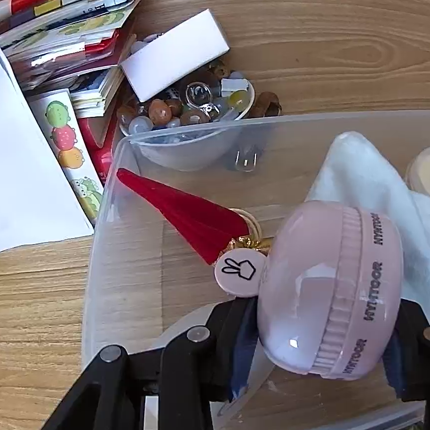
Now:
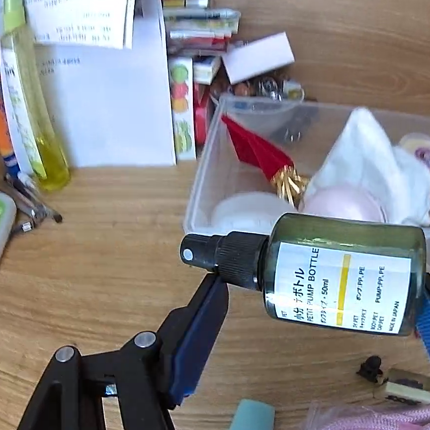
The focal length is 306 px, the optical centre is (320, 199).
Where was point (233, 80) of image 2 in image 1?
[143, 98]
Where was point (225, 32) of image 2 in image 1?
[104, 33]
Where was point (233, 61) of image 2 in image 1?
[137, 70]
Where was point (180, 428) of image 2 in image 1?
out of view
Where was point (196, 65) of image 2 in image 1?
[77, 96]
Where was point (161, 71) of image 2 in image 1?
[29, 122]
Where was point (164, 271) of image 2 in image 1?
hidden
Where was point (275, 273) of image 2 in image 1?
out of view
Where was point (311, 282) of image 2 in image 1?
out of view
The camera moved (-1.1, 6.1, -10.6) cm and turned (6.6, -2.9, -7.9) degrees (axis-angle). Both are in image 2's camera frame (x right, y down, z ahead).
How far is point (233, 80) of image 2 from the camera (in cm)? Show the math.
Match in image 1: (143, 98)
Lens distortion: too large to triangulate
Depth ≈ 29.6 cm
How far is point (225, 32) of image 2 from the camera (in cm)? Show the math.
Match in image 1: (104, 33)
Lens distortion: too large to triangulate
Depth ≈ 23.4 cm
